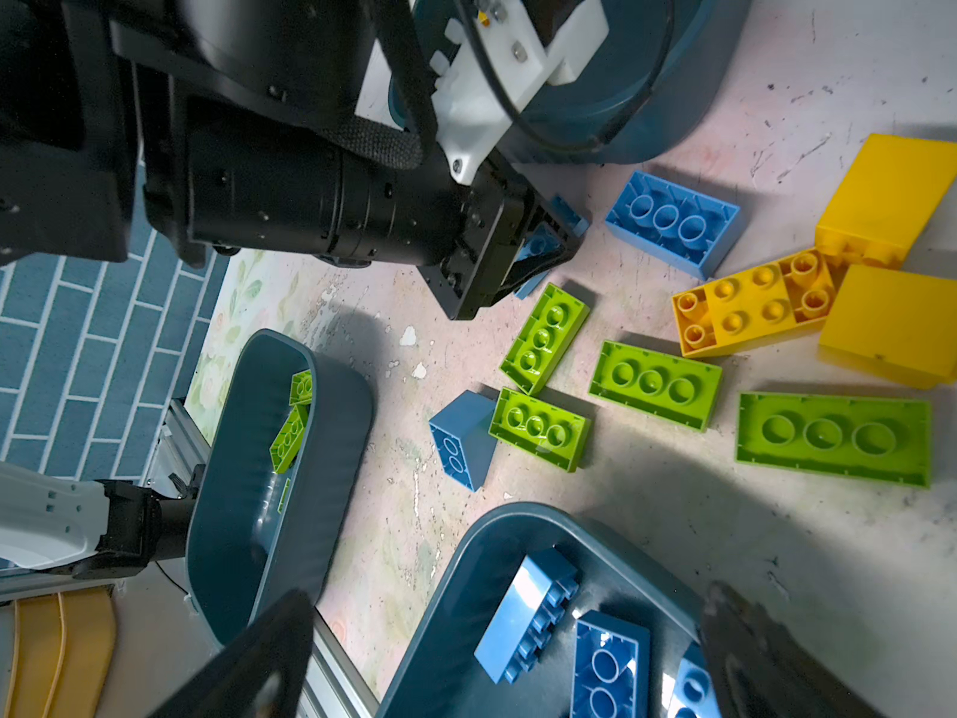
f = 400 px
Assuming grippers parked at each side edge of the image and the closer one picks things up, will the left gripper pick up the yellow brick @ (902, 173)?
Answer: no
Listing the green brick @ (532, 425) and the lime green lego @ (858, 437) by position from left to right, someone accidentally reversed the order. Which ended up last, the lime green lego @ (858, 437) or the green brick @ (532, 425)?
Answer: the green brick
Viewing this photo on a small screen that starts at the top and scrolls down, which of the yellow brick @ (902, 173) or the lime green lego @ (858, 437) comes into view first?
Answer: the yellow brick
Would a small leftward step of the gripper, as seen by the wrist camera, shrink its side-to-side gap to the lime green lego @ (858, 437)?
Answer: no
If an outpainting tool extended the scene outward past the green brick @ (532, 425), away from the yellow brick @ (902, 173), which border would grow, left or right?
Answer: left
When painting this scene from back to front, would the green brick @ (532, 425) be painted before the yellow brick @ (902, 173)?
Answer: yes
